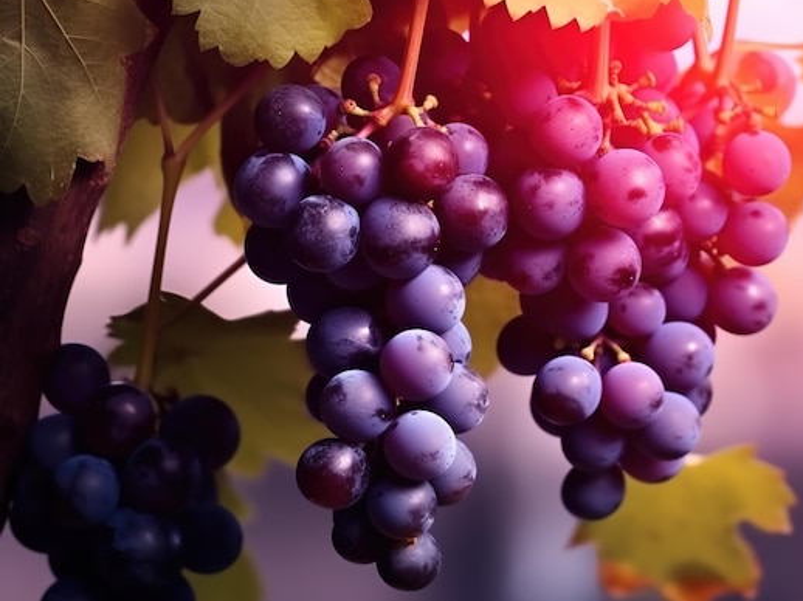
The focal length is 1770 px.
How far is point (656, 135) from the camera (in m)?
0.452
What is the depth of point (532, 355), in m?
0.473
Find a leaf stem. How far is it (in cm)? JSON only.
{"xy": [169, 202], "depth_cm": 48.2}
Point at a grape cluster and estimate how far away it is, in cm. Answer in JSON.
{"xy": [377, 302], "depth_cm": 43.8}
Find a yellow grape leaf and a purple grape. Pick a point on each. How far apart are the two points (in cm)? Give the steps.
Yellow grape leaf: at (233, 374), depth: about 53.9 cm
Purple grape: at (399, 237), depth: about 41.5 cm
Gap across the image: about 6.9 cm
Depth gap = 53.9 - 41.5 = 12.4 cm
Straight-line distance = sqrt(gap across the image^2 + depth gap^2) = sqrt(6.9^2 + 12.4^2) = 14.2 cm
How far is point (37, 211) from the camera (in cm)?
45.2
